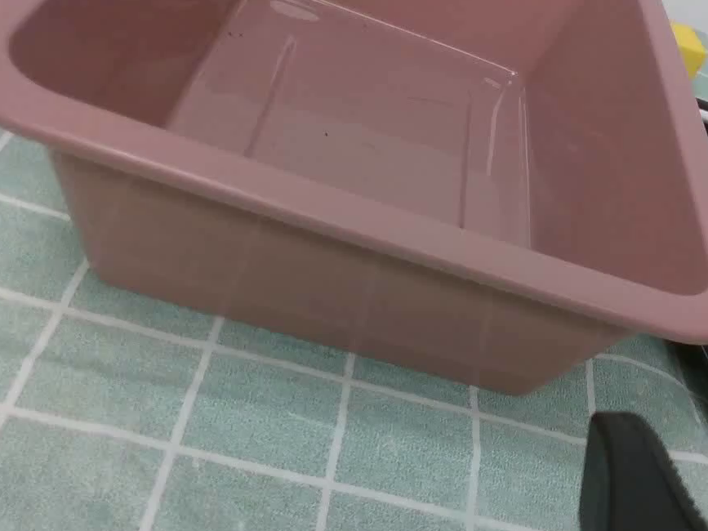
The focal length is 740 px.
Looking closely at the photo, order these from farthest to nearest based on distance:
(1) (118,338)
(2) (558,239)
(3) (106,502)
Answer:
(2) (558,239), (1) (118,338), (3) (106,502)

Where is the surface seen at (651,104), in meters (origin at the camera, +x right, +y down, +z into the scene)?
(0.120, -0.065, 0.292)

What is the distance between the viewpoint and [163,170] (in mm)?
184

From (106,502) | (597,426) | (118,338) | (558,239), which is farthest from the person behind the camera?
(558,239)

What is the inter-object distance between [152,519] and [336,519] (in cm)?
5.3

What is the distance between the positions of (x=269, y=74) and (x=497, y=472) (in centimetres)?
22.6

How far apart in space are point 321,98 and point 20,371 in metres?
0.201

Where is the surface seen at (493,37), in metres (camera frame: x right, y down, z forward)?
(0.084, -0.137, 0.442)

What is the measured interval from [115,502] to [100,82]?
139 millimetres

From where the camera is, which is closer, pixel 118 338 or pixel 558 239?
pixel 118 338

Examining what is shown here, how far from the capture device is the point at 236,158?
191 millimetres

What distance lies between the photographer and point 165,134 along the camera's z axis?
0.620 feet

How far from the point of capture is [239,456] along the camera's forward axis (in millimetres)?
229

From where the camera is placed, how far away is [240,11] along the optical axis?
1.324 feet

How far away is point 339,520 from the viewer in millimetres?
224

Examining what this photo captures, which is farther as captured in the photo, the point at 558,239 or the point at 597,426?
the point at 558,239

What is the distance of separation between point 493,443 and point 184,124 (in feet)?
0.615

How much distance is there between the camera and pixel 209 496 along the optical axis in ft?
0.716

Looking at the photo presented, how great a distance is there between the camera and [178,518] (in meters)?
0.211

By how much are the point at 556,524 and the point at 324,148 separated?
0.193 metres

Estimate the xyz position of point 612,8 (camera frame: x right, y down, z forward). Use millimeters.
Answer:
(131, -131, 370)

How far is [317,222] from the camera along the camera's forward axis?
190mm

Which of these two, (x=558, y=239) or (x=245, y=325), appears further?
(x=558, y=239)
